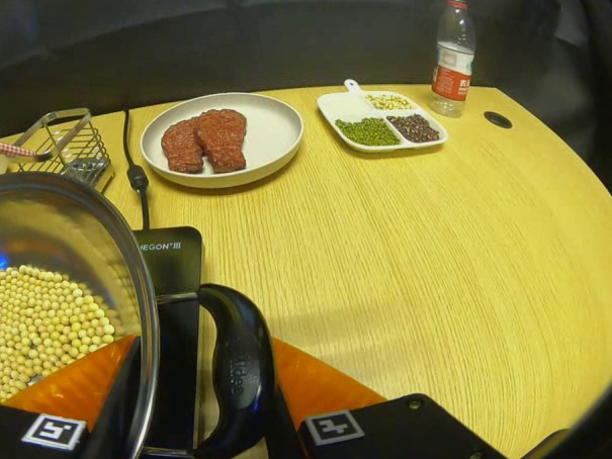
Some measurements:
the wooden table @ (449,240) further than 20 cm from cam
Yes
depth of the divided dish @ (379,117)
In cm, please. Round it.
44 cm
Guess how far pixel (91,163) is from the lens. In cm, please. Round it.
31 cm
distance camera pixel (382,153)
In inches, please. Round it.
16 in
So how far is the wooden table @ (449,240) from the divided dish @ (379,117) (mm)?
228 mm
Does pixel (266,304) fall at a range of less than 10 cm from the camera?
No
